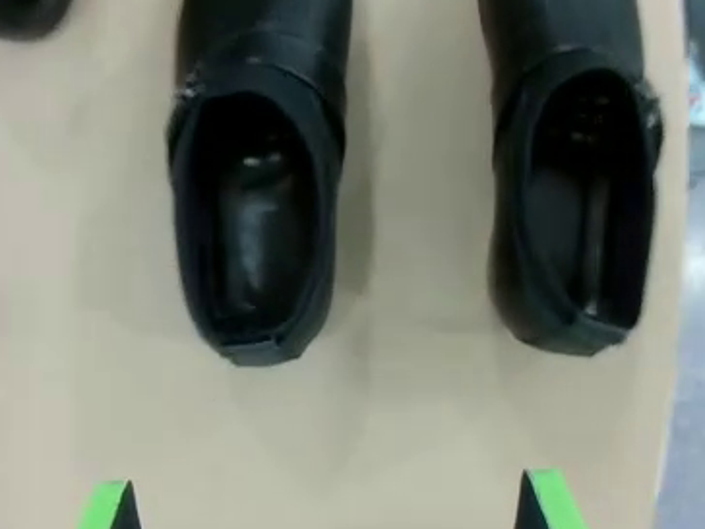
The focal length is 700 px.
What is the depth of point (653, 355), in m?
0.365
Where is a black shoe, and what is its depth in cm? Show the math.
Pixel: (254, 138)
Edges: (178, 100), (343, 109)
Size in pixels = √((343 − 178)² + (109 − 100)²) = 165 px
Physical size ≈ 6.9 cm
Distance from the camera = focal length × physical size / size in pixels = 700 × 6.9 / 165 = 29.3 cm
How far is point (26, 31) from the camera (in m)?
0.346
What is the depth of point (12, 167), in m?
0.375
